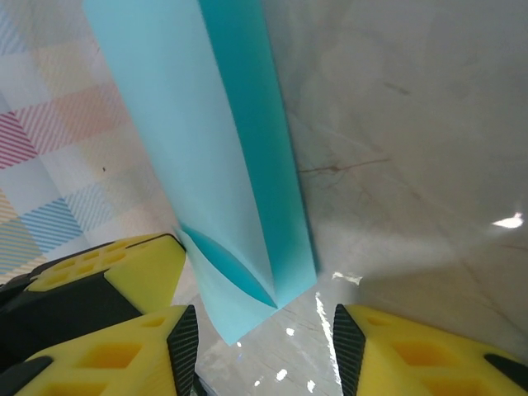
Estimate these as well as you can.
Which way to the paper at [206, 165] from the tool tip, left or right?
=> Left
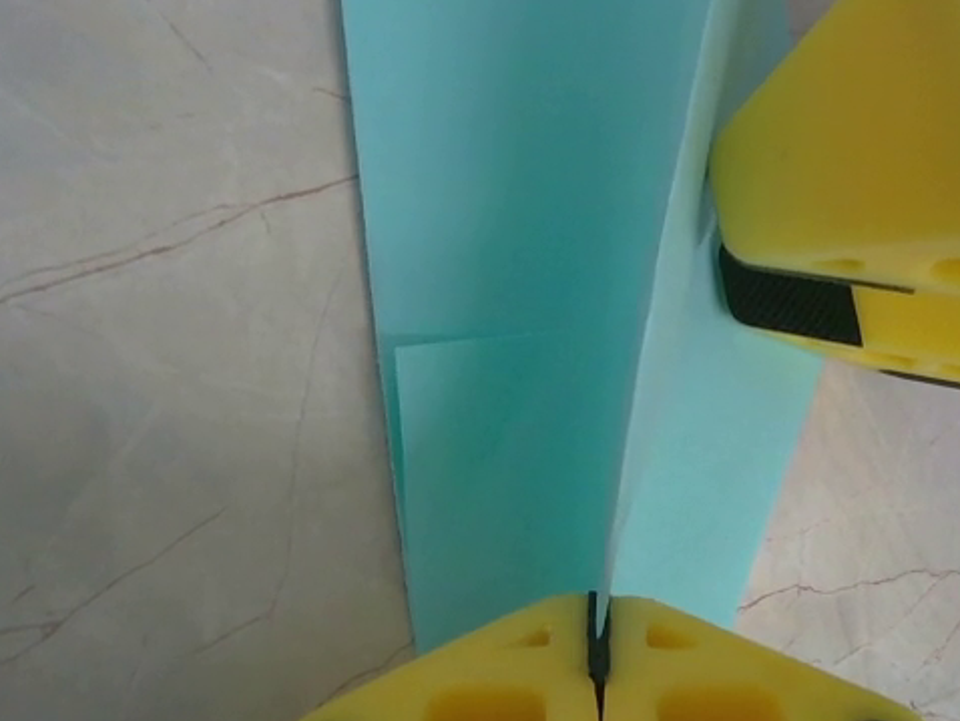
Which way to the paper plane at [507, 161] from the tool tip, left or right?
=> Left
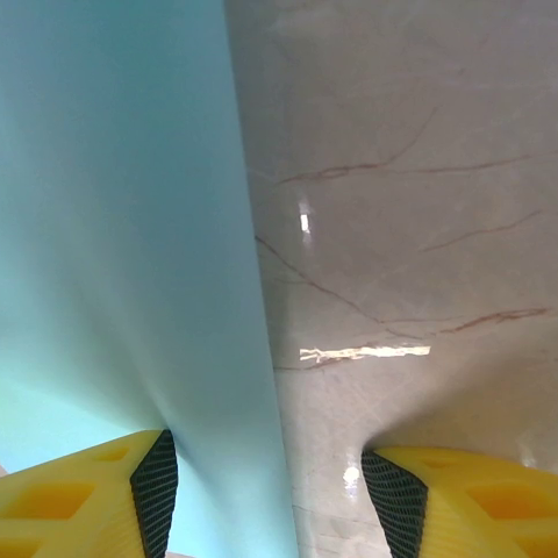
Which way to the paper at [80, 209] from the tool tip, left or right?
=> Left
